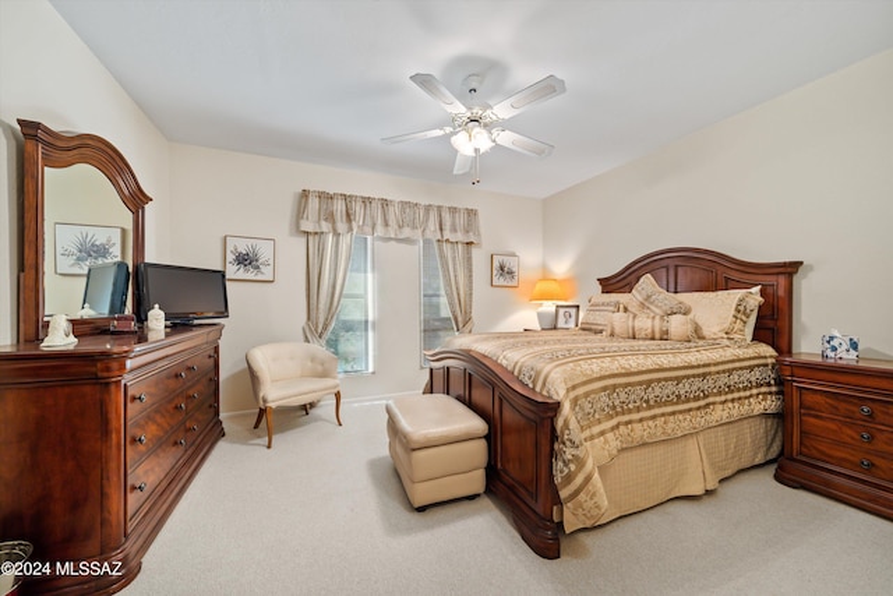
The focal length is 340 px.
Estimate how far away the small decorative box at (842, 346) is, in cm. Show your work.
Opposite edges: (821, 346), (859, 346)
Real span ≈ 24.6 cm
Apparent span = 859 − 821 = 38 px
Distance from the camera = focal length × real span ÷ apparent span = 340 × 24.6 ÷ 38 = 220.1 cm
